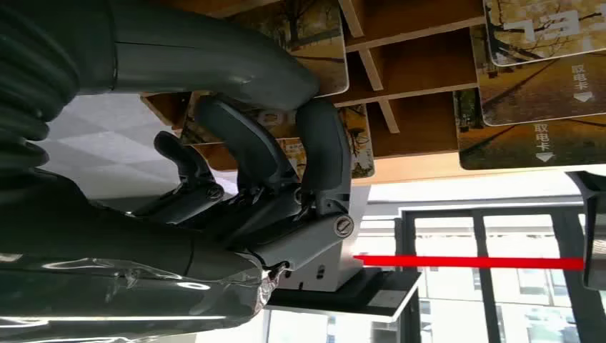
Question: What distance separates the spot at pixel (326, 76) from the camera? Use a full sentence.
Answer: Measured from the camera, the spot at pixel (326, 76) is 0.113 meters away.

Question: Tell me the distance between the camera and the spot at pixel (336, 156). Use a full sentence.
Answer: In this image, the depth of the spot at pixel (336, 156) is roughly 0.119 meters.

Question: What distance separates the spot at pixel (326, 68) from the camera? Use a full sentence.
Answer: Relative to the camera, the spot at pixel (326, 68) sits at a depth of 0.112 meters.

